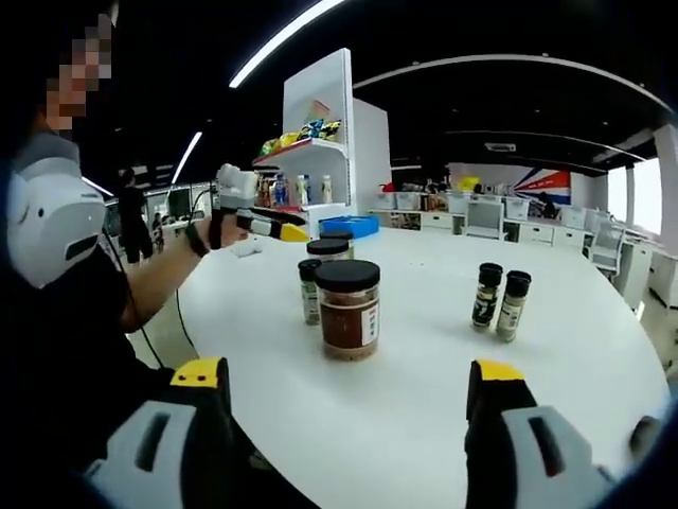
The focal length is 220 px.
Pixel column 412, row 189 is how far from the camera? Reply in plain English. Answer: It's about 276.4 cm away.
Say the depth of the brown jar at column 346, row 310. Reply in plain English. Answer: Depth: 25.9 cm.
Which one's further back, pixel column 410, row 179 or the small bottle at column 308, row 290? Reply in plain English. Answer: pixel column 410, row 179
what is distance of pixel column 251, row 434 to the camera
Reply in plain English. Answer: 15.8 cm from the camera.
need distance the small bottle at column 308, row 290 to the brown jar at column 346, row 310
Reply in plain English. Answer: Roughly 12.1 cm in a straight line.
